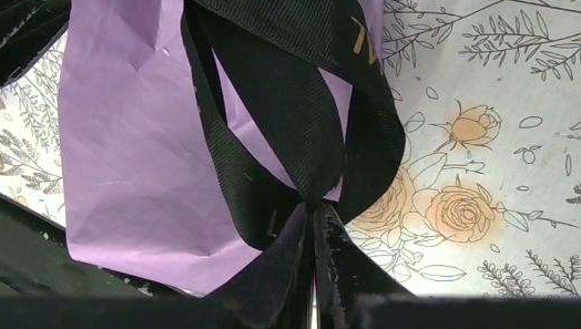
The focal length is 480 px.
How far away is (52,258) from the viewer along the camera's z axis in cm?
34.1

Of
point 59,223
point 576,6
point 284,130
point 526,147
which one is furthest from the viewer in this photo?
point 59,223

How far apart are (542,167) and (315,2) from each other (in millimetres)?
113

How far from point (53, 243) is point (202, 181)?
0.687 feet

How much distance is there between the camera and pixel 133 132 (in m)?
0.178

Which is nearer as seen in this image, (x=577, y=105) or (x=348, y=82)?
(x=348, y=82)

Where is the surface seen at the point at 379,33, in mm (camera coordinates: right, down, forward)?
(33, -48, 175)

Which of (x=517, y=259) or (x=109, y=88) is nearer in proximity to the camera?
(x=109, y=88)

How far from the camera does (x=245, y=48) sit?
145mm

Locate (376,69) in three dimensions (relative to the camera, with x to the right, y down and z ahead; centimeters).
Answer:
(2.7, -2.9, 14.6)

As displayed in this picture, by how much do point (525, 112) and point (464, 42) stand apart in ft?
0.118

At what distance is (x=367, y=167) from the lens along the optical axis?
16.0cm

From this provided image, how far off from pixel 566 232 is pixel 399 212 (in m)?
0.068

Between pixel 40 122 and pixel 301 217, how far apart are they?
0.240 m

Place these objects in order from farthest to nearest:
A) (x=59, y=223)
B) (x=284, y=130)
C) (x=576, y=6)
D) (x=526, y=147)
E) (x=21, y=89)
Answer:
(x=59, y=223) → (x=21, y=89) → (x=526, y=147) → (x=576, y=6) → (x=284, y=130)

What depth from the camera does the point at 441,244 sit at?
8.33 inches

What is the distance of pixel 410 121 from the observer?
0.201 m

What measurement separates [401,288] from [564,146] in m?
0.131

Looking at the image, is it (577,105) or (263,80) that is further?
(577,105)

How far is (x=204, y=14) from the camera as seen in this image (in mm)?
147

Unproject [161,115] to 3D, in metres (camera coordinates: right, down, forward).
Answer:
(-0.046, -0.018, 0.176)

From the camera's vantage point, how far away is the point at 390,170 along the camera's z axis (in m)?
0.163

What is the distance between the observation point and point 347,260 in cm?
9.7
